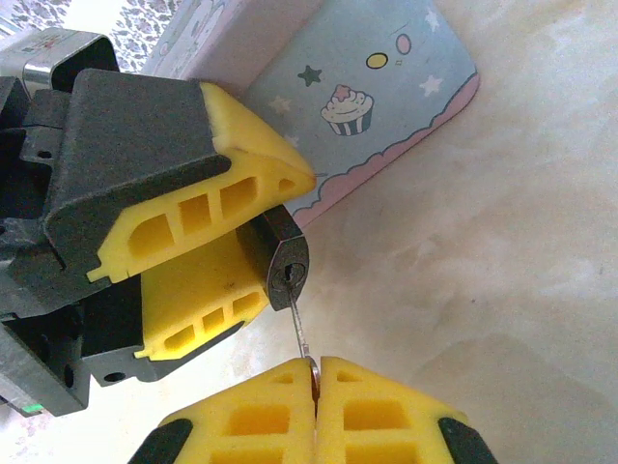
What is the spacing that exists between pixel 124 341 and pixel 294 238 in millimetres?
56

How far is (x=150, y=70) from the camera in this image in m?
0.20

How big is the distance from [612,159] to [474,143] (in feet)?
0.12

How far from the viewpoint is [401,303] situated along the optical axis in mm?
116

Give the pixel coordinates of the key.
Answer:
(298, 329)

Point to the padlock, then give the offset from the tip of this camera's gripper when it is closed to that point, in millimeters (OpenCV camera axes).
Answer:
[288, 259], offset (-6, -29, 12)

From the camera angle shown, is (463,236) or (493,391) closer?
(493,391)

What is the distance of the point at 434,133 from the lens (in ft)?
0.43

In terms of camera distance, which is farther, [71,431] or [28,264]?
[71,431]

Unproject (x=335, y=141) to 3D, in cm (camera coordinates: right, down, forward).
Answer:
(1.0, -3.4, 13.8)

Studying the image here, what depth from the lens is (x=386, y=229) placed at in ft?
0.43

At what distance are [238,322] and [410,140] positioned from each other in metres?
0.09

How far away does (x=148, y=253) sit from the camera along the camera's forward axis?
88 mm

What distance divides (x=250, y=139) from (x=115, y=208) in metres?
0.04

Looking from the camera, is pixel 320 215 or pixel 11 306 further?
pixel 320 215

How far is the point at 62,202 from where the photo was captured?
0.07 meters

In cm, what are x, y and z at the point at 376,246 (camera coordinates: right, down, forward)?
(2.3, 0.3, 13.3)

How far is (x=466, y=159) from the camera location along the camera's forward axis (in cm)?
11.8

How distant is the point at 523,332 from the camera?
0.09 metres
